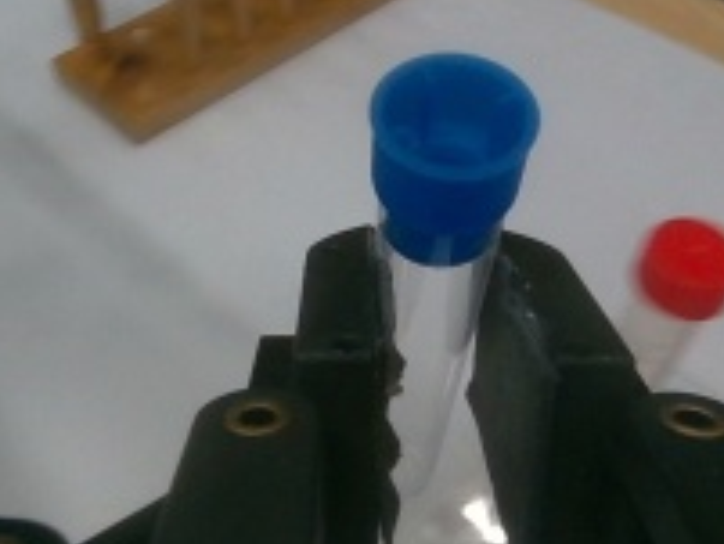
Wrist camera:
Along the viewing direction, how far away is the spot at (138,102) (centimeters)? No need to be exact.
Roughly 36cm.
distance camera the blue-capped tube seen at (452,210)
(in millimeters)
Roughly 66mm.
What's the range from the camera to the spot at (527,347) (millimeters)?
Roughly 79mm.
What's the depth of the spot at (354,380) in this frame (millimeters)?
Roughly 74mm.
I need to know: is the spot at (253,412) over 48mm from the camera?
Yes.
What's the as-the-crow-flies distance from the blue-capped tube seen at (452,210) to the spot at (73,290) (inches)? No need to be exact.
Roughly 11in.
